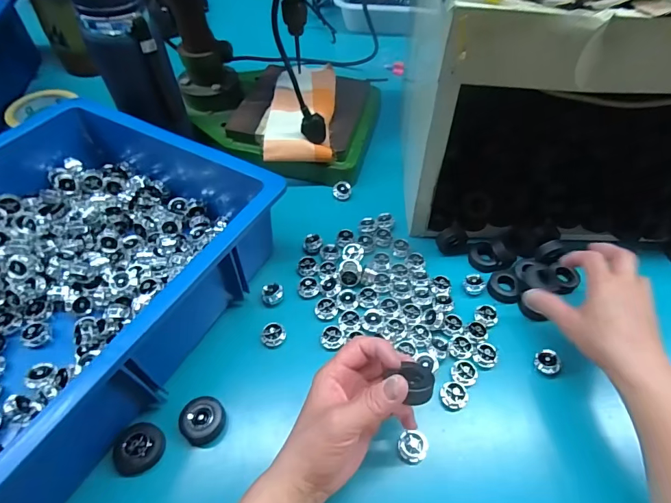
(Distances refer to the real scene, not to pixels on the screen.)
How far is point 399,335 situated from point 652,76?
0.335m

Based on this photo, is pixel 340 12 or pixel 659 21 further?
pixel 340 12

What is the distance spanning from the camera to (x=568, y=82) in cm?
33.2

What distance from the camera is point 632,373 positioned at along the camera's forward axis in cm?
30.2

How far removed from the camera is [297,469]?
11.22 inches

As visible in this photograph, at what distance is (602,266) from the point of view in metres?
0.376

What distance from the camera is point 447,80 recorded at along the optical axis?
0.343 m

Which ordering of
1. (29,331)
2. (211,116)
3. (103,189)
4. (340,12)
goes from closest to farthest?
(29,331) → (103,189) → (211,116) → (340,12)

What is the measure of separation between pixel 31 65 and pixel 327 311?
30.83 inches

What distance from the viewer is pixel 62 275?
1.487 feet

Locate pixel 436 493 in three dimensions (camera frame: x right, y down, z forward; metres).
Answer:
(0.088, 0.207, 0.333)

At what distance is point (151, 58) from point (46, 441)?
41.5 cm

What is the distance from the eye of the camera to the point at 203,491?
0.426 meters

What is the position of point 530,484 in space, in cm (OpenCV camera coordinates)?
(17.4, 20.8, 34.1)

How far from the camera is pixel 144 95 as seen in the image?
513mm

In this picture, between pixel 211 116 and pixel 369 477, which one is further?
pixel 211 116

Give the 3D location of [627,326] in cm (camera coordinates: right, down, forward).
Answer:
(25.1, 6.4, 32.1)

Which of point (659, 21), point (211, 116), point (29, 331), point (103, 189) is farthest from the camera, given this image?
point (211, 116)

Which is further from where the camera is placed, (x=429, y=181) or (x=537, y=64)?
(x=429, y=181)

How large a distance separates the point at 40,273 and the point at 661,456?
60.0 cm

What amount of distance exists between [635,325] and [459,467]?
0.197 metres

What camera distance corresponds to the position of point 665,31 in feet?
0.999

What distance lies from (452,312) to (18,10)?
3.063 ft
